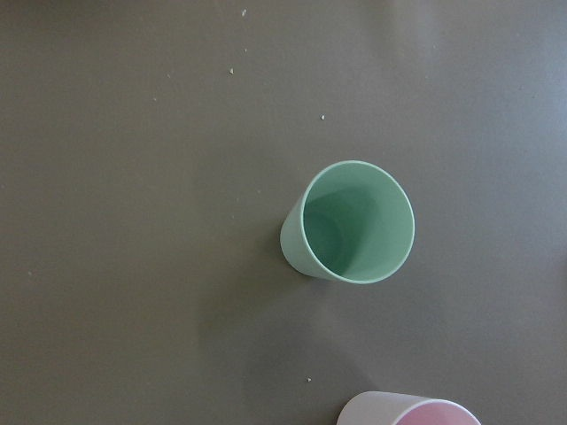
How far back from the lens is the spot at 97,296? Answer in meters. A rough figure will do.
0.27 meters
Measure how far the spot at 127,281 and the spot at 304,298 are from each other. Answer in meters. A rough figure will do.
0.13 meters
checking depth order, the spot at 304,298 or the spot at 447,96 nearer the camera?
the spot at 304,298
The spot at 127,281 nearer to the lens than the spot at 317,229? Return a boolean.
true
Would you say the spot at 74,86 or the spot at 3,360 is farther from the camera?
the spot at 74,86
